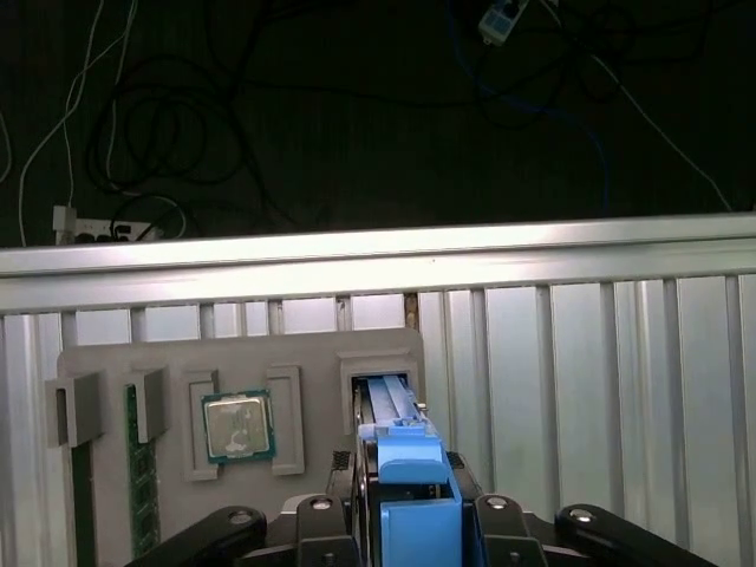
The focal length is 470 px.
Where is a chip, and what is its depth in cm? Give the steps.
Location: (238, 427)
Endpoints: (203, 431), (272, 422)
Apparent span = sqrt((272 - 203)**2 + (431 - 422)**2) = 70 px
Real span ~ 3.7 cm
Distance from the camera = focal length * real span / apparent span = 470 * 3.7 / 70 = 24.8 cm
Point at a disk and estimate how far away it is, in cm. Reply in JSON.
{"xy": [412, 467], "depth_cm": 12.3}
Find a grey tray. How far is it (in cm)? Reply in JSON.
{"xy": [320, 360], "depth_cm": 26.4}
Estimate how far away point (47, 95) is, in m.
1.084
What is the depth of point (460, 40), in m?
1.104
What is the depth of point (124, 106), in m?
1.085
